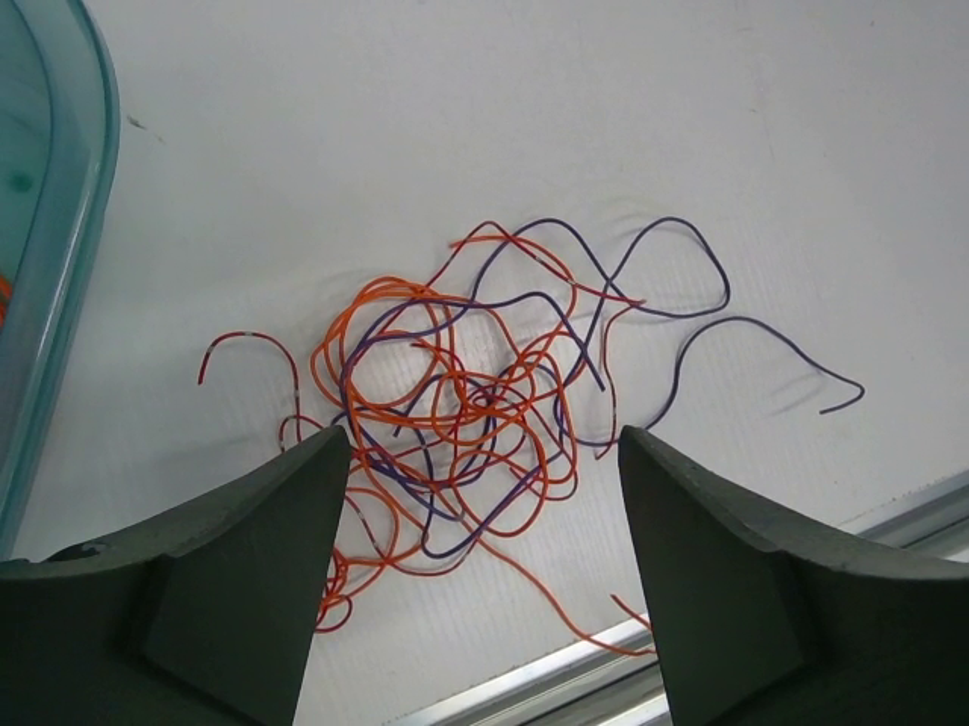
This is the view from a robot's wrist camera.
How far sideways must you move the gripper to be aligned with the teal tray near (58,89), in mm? Should be 108 millimetres to the left.
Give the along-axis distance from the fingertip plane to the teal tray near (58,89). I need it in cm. The teal tray near (58,89) is 8.2 centimetres ahead.
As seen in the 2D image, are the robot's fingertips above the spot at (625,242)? No.
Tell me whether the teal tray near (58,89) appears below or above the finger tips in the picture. The teal tray near (58,89) appears above the finger tips in the picture.
